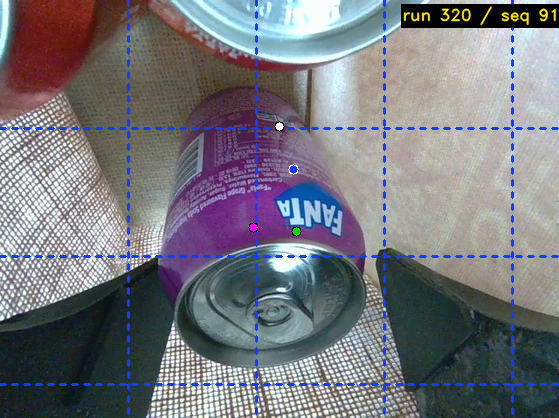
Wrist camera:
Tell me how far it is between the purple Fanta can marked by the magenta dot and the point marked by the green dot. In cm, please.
1.3 cm.

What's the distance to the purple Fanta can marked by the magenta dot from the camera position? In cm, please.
9.9 cm.

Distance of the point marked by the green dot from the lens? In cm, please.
10.0 cm.

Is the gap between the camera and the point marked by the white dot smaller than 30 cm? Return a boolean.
True

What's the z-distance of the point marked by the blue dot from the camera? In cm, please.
12.0 cm.

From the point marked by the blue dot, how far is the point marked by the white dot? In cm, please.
3.6 cm.

